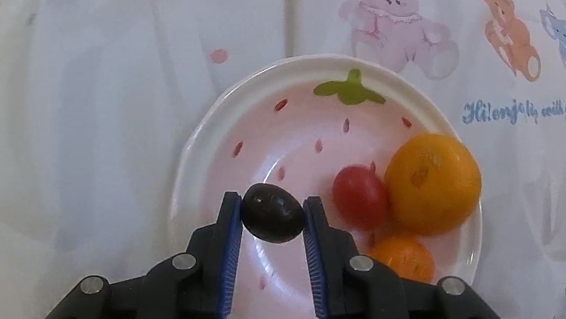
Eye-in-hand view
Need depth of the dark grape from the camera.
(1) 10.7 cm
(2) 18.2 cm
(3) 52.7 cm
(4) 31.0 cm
1
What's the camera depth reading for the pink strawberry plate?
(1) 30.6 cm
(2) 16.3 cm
2
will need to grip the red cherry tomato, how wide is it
3.1 cm
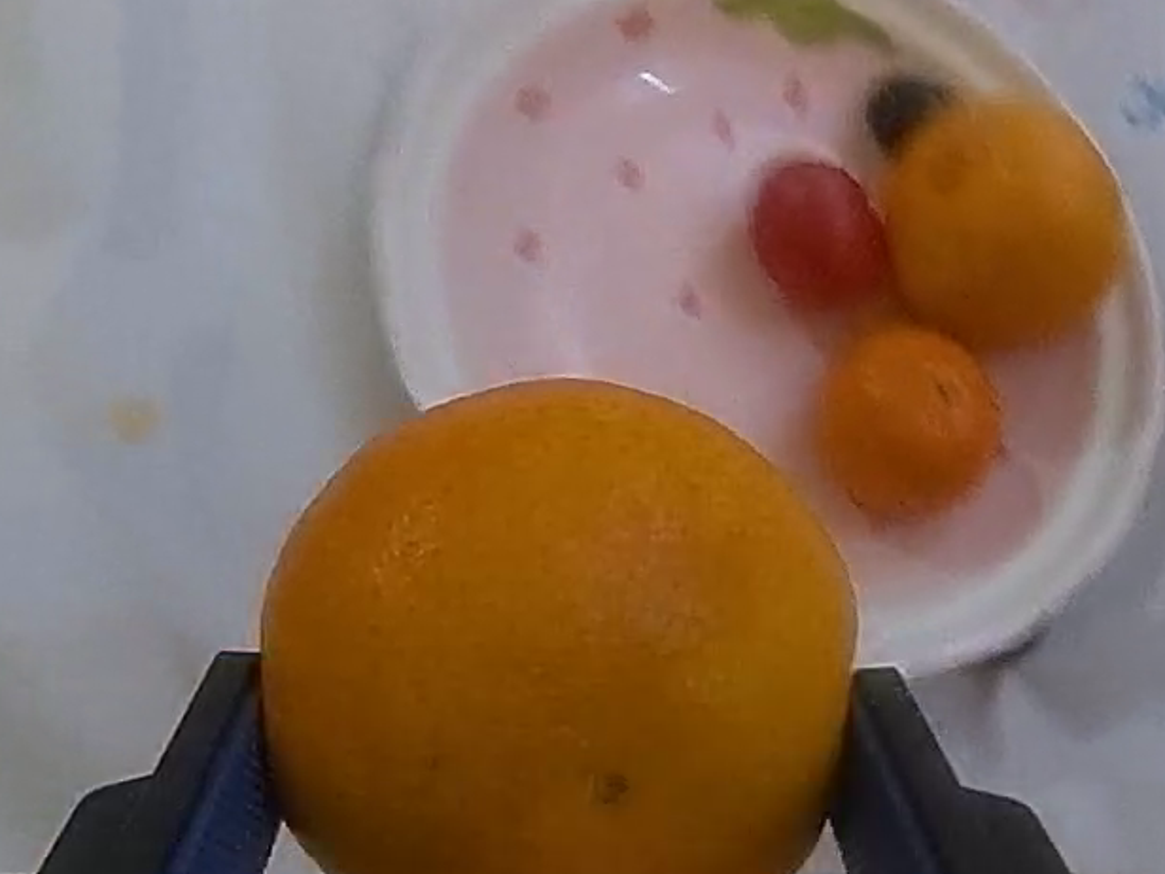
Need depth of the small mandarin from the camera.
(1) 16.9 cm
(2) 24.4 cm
2
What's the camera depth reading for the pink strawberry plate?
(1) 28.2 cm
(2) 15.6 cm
1
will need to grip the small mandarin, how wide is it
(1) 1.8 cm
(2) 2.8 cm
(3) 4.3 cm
3
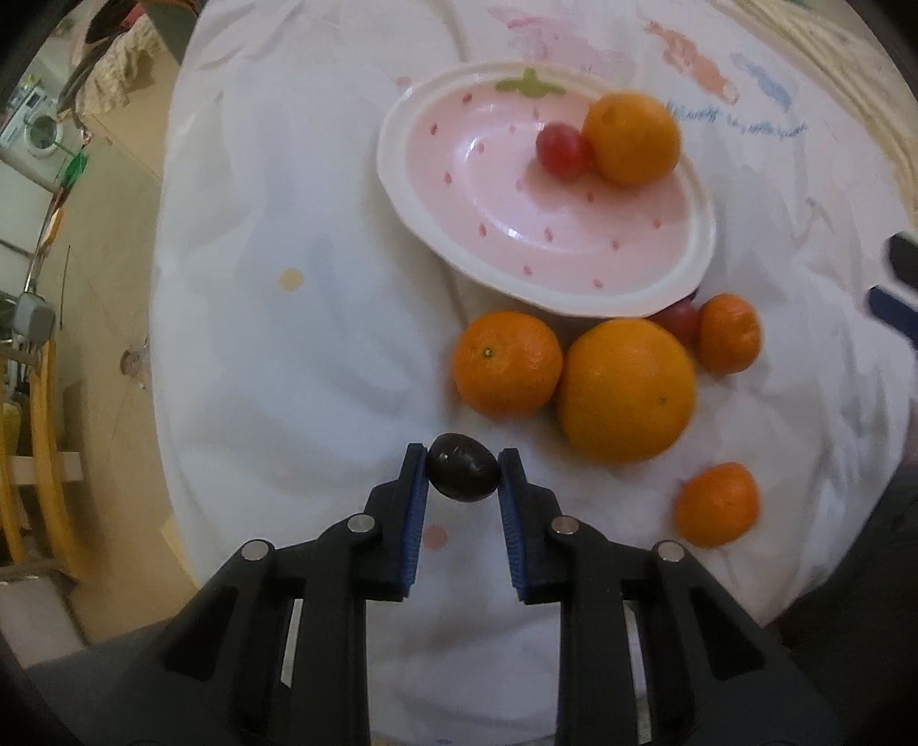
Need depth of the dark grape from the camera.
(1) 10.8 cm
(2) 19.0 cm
1
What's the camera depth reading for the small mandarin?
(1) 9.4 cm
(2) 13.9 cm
2
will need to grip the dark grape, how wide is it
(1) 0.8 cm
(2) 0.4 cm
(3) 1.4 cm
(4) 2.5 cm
4
